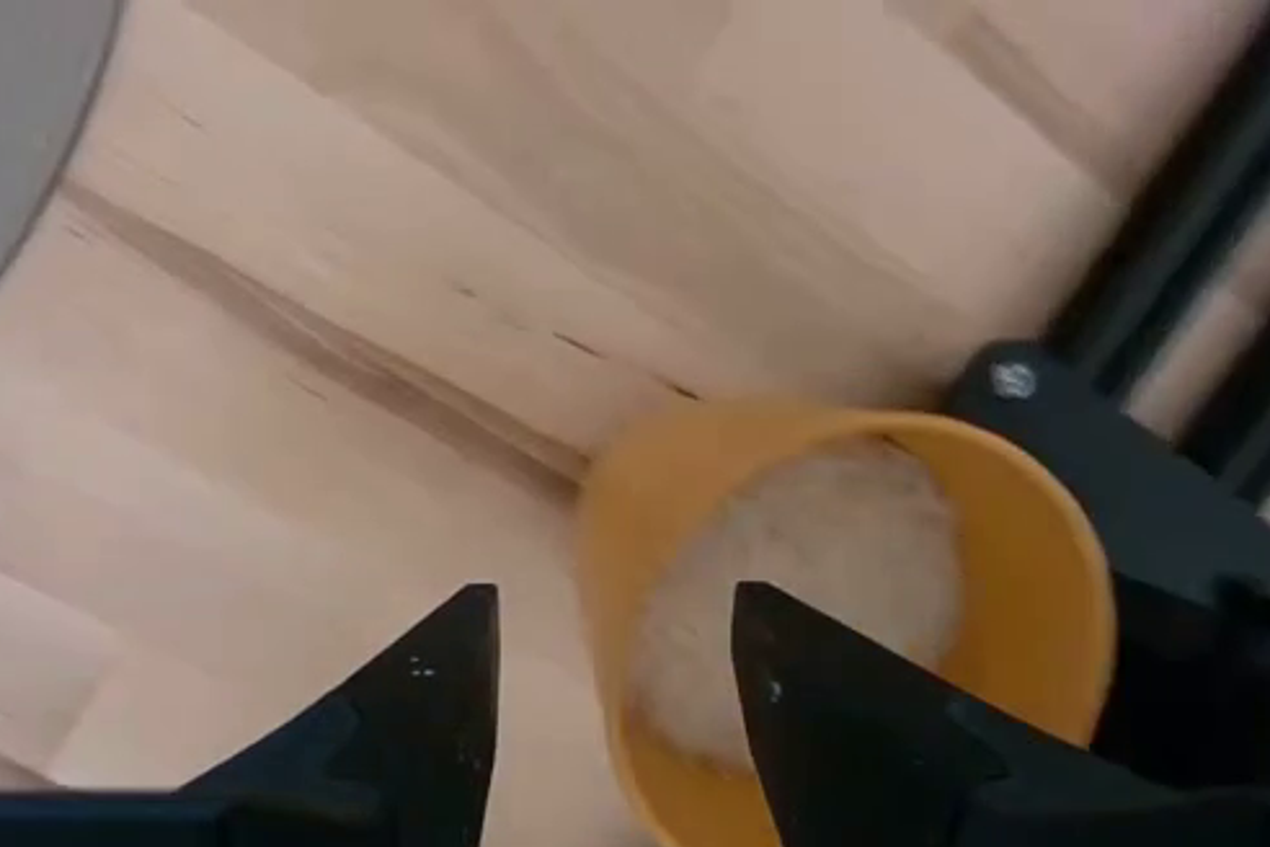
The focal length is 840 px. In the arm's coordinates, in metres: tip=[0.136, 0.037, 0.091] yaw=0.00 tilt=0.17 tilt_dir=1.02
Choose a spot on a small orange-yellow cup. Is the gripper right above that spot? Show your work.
Small orange-yellow cup: at (1031, 654)
Going straight down, the gripper lands at: (545, 449)
Error right in the picture ≈ 0.091 m
Error up in the picture ≈ -0.029 m
Picture right, in the arm's axes = (cos(yaw), sin(yaw)) = (cos(0.00), sin(0.00)) = (1.000, 0.000)
Picture up, in the arm's axes = (-sin(yaw), cos(yaw)) = (0.000, 1.000)
Move = error right × picture right + error up × picture up = 0.091 × (1.000, 0.000) + (-0.029) × (0.000, 1.000) = (0.091, -0.029) m
New position = tip + move = (0.136, 0.037) + (0.091, -0.029) = (0.227, 0.008) m
Distance to move = √(0.091² + (-0.029)²) = 0.096 m
Lined up (within 0.02 m)? 0.096 ≥ 0.02, so no
